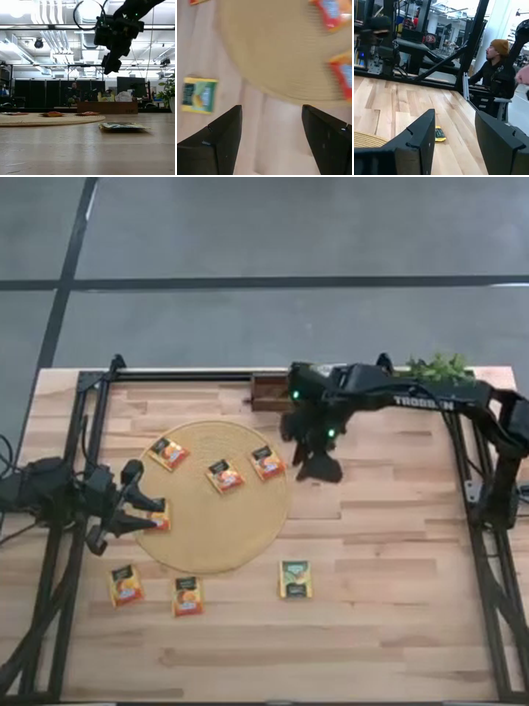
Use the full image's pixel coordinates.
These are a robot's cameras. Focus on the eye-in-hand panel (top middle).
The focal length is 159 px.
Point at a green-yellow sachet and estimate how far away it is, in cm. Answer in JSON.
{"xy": [199, 95], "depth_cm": 30.1}
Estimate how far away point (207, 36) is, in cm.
31.5
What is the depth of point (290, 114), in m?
0.234
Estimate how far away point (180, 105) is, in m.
0.319
